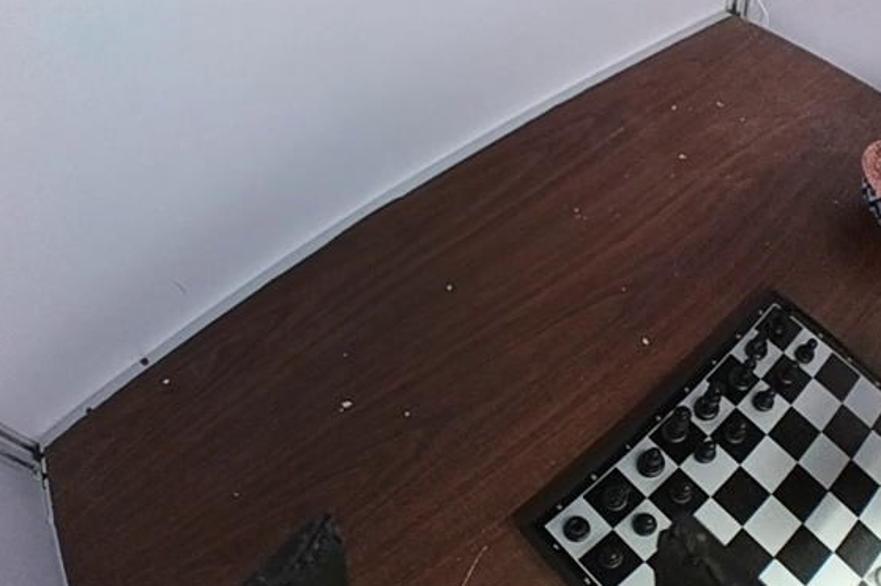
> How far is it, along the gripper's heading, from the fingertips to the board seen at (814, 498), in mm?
149 millimeters.
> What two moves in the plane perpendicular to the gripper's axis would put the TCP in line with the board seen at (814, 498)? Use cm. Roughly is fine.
Right by 22 centimeters, down by 18 centimeters.
